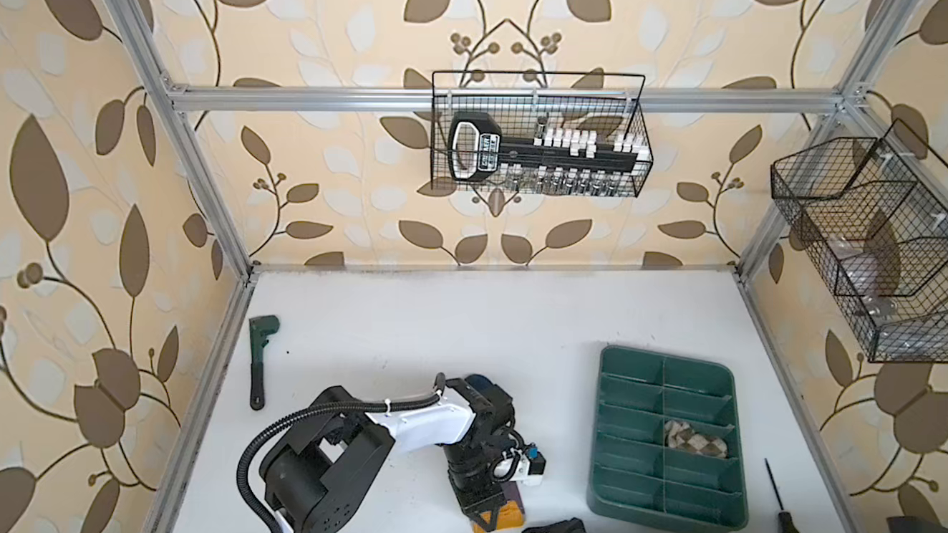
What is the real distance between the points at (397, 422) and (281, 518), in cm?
15.1
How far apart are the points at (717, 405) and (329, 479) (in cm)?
72.9
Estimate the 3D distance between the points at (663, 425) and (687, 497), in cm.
12.4
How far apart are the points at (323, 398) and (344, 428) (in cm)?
4.2
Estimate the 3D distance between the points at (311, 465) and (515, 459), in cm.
36.2
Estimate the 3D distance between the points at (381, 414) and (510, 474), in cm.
30.1
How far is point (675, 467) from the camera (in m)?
0.910
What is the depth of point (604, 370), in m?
0.954
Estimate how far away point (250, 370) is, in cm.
104.0
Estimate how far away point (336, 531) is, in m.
0.536
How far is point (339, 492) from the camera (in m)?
0.492
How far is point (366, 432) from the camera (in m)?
0.512
